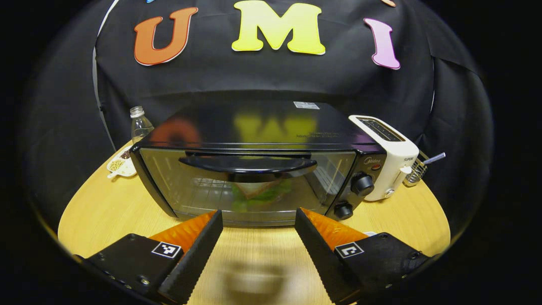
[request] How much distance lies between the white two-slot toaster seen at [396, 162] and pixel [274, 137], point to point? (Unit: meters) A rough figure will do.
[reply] Between the white two-slot toaster seen at [396, 162] and pixel [274, 137], the distance is 0.25 metres.
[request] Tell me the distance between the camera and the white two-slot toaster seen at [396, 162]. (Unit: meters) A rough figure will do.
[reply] The white two-slot toaster seen at [396, 162] has a depth from the camera of 0.24 metres.
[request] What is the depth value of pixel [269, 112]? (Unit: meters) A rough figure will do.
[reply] Relative to the camera, pixel [269, 112] sits at a depth of 0.25 metres.
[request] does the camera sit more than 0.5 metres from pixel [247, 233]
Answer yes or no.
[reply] no
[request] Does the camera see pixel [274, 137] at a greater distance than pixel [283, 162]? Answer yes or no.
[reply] yes
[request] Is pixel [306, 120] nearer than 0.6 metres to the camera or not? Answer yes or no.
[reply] yes
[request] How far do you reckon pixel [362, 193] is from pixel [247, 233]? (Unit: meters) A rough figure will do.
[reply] Going straight from pixel [362, 193] to pixel [247, 233] covers 0.21 metres.
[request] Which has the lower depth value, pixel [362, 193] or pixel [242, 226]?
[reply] Of pixel [362, 193] and pixel [242, 226], the lower depth value goes to pixel [362, 193].
